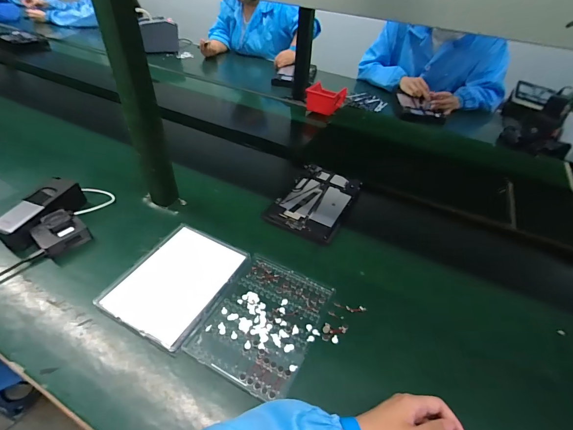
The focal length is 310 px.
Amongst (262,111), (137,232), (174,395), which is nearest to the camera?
(174,395)

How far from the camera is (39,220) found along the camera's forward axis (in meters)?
0.580

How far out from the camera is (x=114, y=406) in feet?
1.360

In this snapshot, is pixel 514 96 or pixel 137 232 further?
pixel 514 96

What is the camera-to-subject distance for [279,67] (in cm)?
138.8

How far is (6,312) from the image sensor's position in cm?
48.0

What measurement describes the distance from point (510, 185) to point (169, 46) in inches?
60.76

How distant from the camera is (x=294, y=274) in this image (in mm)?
571

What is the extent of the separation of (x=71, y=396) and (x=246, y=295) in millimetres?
270

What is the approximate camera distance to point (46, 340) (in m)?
0.464

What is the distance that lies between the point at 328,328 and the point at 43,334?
17.11 inches

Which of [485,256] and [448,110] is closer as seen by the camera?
[485,256]

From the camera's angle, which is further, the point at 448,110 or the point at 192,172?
the point at 448,110

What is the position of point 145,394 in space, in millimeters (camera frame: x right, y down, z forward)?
(-196, 249, 432)

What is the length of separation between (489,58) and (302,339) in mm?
1299

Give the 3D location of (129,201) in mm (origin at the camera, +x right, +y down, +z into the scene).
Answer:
(-348, -30, 689)

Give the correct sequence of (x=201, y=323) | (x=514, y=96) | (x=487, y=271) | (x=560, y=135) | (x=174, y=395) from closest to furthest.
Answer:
(x=174, y=395)
(x=201, y=323)
(x=487, y=271)
(x=560, y=135)
(x=514, y=96)

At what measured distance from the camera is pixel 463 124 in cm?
124.6

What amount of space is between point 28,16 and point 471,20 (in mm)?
2574

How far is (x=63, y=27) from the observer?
6.084ft

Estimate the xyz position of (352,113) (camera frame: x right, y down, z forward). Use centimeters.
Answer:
(24.1, -36.9, 112.7)

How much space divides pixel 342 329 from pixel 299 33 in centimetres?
93.3

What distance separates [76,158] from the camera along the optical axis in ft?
2.725
